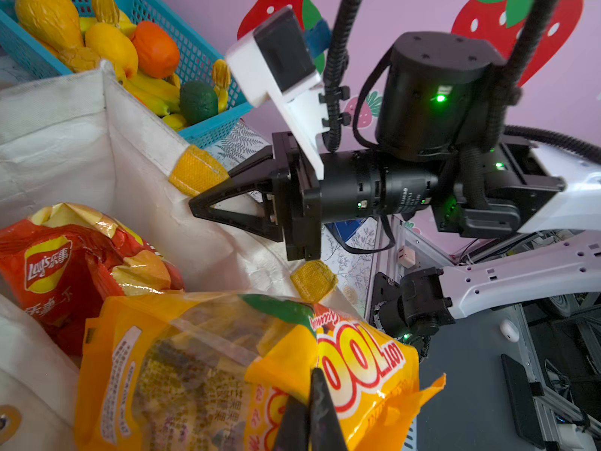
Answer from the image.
depth reading for pixel <511, 265>: 32.8 cm
pixel <232, 132> camera distance: 56.4 cm
farther item, pixel <64, 165> vs pixel <512, 57>: pixel <64, 165>
